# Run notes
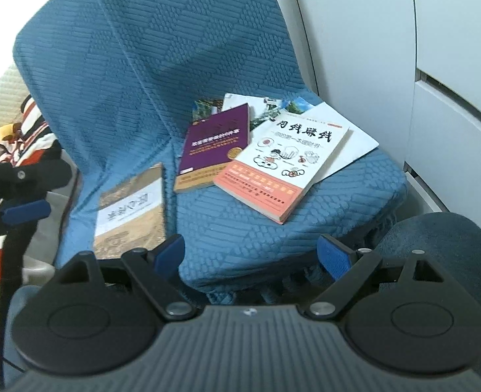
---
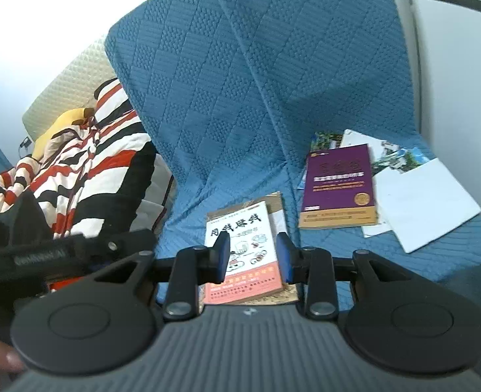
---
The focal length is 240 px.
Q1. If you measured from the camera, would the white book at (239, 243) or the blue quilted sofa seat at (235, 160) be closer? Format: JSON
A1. {"result": "white book"}

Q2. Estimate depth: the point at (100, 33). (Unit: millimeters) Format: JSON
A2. {"result_mm": 1189}

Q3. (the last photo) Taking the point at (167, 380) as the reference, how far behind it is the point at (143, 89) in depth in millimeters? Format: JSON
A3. {"result_mm": 517}

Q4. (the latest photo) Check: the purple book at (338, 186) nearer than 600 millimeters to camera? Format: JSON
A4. {"result": true}

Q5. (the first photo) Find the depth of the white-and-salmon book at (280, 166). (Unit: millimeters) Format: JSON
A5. {"result_mm": 394}

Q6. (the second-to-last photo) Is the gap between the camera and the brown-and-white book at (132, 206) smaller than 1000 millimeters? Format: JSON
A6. {"result": true}

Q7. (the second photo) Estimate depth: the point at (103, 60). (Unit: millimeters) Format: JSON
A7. {"result_mm": 1264}

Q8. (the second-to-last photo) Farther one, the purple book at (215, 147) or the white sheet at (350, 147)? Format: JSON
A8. {"result": "purple book"}

